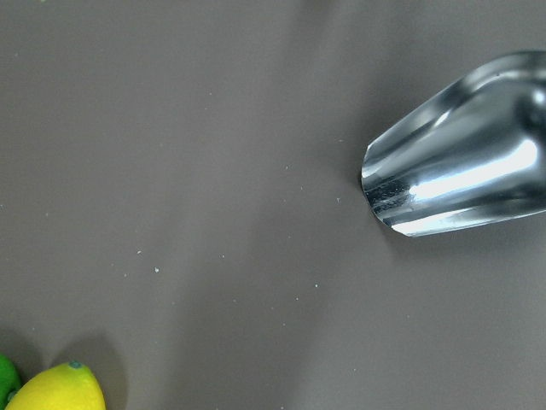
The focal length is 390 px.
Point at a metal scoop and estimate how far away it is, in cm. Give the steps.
Location: (459, 164)
Edge pixels: (447, 86), (473, 225)
Span in the image = √((473 − 447)² + (225 − 86)²) = 141 px
Real span ≈ 9.4 cm
Distance = focal length × real span / span in the image = 390 × 9.4 / 141 = 26.0 cm
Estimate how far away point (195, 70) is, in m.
0.307
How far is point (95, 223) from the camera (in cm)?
30.6
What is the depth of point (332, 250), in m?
0.282
